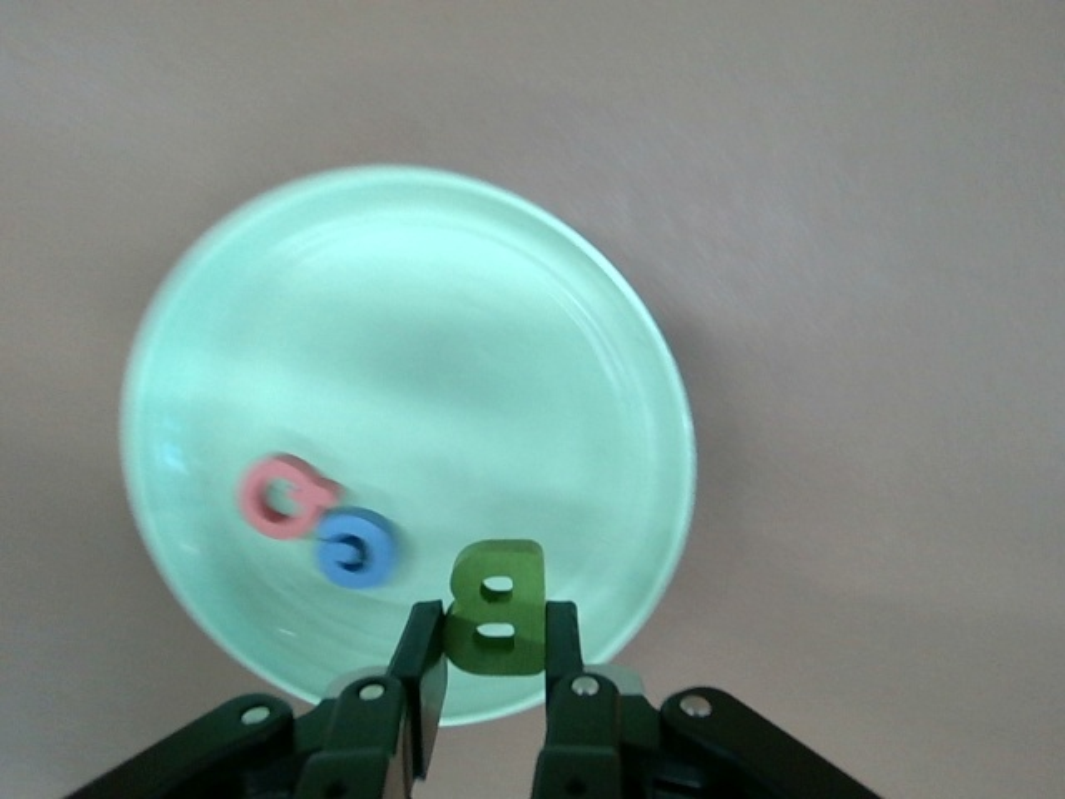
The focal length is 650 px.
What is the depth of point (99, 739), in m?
0.282
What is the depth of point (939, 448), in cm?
23.1
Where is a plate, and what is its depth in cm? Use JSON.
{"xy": [396, 328], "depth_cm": 23.3}
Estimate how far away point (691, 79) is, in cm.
21.3
